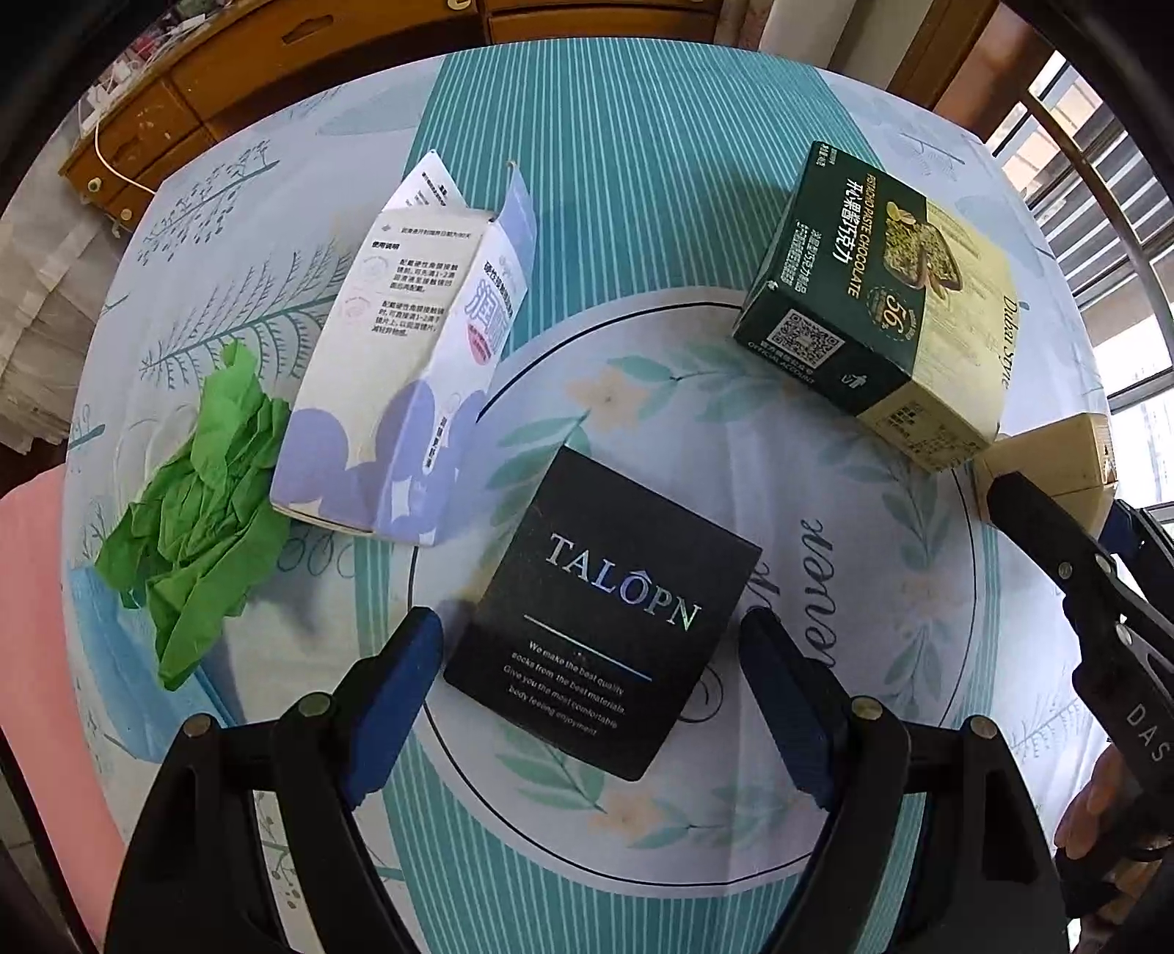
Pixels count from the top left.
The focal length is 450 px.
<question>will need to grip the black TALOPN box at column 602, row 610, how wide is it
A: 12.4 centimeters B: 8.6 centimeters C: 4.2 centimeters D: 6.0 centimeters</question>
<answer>D</answer>
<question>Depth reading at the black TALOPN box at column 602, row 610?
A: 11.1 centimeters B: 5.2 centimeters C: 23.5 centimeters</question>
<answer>A</answer>
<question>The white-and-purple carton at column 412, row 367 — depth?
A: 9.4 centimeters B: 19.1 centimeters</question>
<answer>A</answer>
